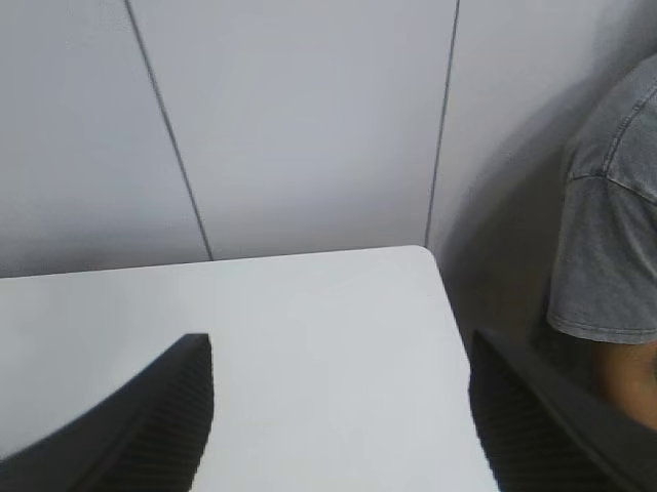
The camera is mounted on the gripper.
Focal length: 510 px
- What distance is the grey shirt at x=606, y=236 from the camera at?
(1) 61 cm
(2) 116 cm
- 1
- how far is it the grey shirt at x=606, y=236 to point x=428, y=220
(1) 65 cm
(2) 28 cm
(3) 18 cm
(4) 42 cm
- 2
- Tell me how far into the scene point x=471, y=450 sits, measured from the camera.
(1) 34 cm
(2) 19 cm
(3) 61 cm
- 3
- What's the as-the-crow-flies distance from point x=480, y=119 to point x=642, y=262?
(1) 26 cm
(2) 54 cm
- 1
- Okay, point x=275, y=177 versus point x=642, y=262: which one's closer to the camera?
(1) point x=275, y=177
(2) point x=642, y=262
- 2
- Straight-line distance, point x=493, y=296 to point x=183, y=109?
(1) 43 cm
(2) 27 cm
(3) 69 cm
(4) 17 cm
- 3
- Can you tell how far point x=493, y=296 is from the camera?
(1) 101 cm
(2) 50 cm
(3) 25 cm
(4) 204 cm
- 1
